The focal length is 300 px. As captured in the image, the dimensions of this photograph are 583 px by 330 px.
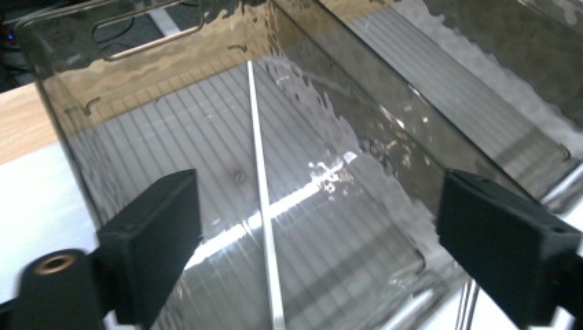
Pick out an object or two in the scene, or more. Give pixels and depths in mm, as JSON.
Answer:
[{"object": "thin pale stick", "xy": [264, 206], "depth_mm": 215}]

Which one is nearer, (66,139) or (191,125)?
(66,139)

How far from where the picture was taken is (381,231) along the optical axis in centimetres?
21.3

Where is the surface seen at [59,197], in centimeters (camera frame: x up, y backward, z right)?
(-2.3, -20.8, -16.3)

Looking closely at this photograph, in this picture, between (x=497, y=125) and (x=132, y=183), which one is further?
(x=497, y=125)

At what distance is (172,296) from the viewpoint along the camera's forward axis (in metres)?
0.184

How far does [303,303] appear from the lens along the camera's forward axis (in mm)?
188

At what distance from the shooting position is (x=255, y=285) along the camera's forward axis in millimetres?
191

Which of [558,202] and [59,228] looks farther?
[558,202]

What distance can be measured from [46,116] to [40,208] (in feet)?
0.314

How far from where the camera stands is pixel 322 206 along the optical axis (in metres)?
0.218

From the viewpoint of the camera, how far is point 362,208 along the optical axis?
0.220 m

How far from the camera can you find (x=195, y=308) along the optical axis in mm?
182

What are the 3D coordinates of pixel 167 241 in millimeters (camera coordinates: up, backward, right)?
(-20, -77, -32)

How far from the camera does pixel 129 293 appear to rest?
2.56 inches

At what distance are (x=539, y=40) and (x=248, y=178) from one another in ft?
0.861

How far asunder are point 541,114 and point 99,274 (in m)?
0.352

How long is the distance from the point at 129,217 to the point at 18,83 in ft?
4.533
